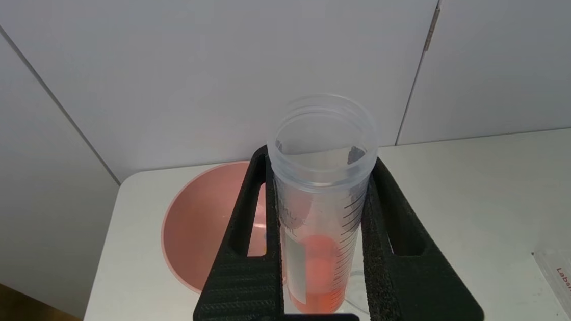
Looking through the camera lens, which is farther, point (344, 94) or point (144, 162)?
point (144, 162)

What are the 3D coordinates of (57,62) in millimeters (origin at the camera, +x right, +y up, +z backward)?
(-220, 94, -319)

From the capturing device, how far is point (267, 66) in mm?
350

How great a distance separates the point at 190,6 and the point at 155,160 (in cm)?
22.6

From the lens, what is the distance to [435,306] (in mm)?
65

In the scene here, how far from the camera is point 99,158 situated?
0.433m

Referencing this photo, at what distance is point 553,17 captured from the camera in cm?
33.8

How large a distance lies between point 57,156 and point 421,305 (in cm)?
47.7

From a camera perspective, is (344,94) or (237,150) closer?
(344,94)

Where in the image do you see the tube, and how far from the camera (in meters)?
[318,231], 0.111 meters

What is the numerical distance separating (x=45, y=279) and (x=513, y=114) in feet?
3.124

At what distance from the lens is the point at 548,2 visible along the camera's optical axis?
0.324 meters

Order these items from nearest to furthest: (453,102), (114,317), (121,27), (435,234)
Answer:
(121,27) < (114,317) < (435,234) < (453,102)

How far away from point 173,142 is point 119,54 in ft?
0.434

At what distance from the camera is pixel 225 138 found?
0.430 m

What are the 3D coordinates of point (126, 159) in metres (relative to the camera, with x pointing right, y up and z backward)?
(-0.212, 0.002, -0.439)

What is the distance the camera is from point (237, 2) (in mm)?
294

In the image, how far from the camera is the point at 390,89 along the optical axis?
39.4cm
